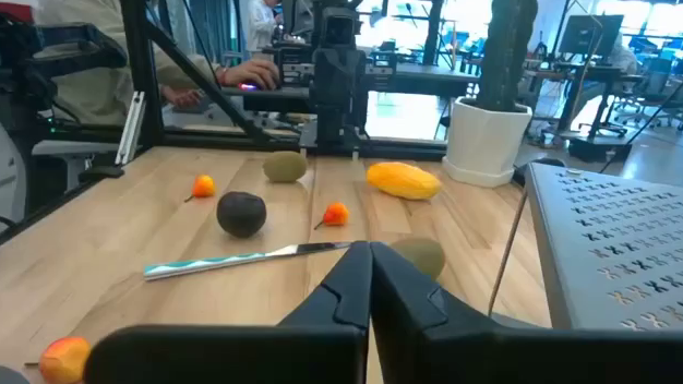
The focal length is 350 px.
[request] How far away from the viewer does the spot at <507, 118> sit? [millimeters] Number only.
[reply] 587
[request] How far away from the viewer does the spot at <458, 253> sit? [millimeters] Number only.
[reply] 434
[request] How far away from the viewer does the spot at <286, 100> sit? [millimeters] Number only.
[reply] 1079
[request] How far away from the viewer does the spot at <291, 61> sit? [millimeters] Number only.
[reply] 620
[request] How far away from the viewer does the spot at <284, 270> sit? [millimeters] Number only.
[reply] 379
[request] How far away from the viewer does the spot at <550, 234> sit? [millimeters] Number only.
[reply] 176
